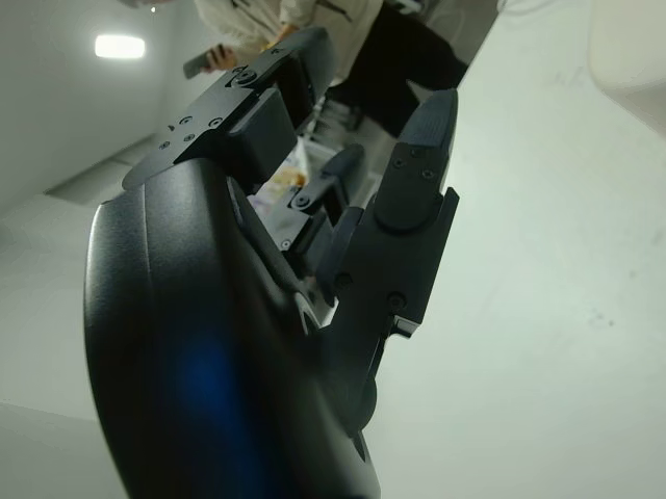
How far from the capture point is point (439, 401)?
1.169ft

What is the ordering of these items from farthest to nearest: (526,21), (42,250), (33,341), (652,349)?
(42,250) → (33,341) → (526,21) → (652,349)

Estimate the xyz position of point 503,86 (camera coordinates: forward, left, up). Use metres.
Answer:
(0.411, -0.238, 0.207)

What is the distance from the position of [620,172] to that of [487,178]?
149mm

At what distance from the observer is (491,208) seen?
0.369 m

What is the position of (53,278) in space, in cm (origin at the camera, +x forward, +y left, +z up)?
(195.0, 172.9, -23.4)

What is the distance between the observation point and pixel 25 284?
72.42 inches

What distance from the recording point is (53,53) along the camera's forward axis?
6.415ft

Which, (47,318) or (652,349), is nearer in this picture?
(652,349)

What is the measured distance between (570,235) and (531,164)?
3.91 inches

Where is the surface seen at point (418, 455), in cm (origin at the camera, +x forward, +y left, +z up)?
(36.1, -11.0, -25.1)

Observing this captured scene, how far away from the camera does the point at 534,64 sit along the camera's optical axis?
369mm

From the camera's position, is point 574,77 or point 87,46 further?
point 87,46

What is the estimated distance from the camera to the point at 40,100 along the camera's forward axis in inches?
79.82

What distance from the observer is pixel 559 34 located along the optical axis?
0.345 m

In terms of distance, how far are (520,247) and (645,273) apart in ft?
0.349

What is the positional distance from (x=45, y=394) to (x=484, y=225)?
6.634ft

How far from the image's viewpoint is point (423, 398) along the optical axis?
1.254ft

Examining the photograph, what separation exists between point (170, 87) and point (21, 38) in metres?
1.293

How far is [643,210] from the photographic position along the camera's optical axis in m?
0.225

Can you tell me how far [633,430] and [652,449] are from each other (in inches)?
0.58

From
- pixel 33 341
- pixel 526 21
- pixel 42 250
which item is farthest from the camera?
pixel 42 250

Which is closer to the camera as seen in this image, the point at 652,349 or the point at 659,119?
the point at 659,119
